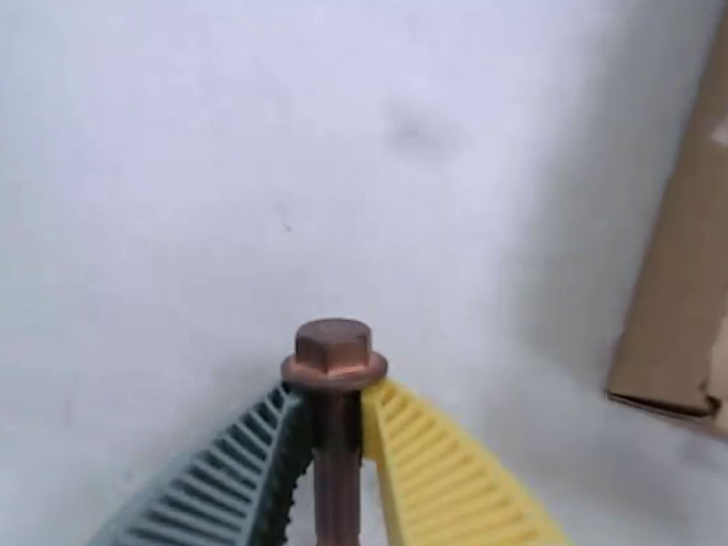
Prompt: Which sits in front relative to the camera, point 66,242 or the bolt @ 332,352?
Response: The bolt @ 332,352

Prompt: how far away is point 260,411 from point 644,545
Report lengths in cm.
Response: About 10.3 cm

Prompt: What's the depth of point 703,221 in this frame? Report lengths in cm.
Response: About 13.3 cm

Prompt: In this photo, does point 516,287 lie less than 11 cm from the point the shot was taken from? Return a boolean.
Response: False

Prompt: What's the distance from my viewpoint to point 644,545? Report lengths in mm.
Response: About 144 mm

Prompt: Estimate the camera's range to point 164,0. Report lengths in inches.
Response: About 5.9 in

